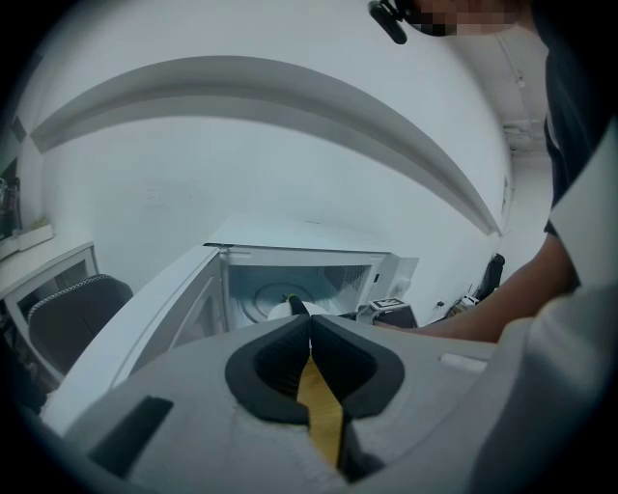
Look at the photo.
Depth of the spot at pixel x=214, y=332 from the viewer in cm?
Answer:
Close to 15.7 centimetres.
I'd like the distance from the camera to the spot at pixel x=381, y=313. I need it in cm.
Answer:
Looks like 22.4 centimetres.
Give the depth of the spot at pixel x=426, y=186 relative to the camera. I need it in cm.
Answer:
Looks like 71.6 centimetres.
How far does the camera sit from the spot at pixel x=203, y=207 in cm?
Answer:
46.4 centimetres, roughly.
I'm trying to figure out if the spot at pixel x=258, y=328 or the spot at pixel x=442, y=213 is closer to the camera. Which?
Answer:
That would be the spot at pixel x=258, y=328.
